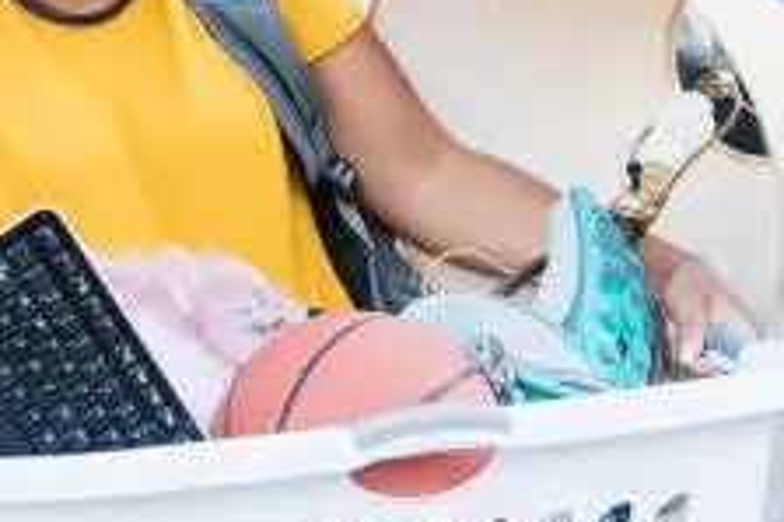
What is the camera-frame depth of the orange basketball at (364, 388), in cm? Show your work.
Opposite edges: (239, 368), (489, 458)
True size parallel to the image plane ~ 18.9 cm
Apparent size = sqrt((489 - 239)**2 + (458 - 368)**2) = 266 px
Focal length ~ 3270 px
Depth = focal length * true size / apparent size = 3270 * 18.9 / 266 = 232.3 cm
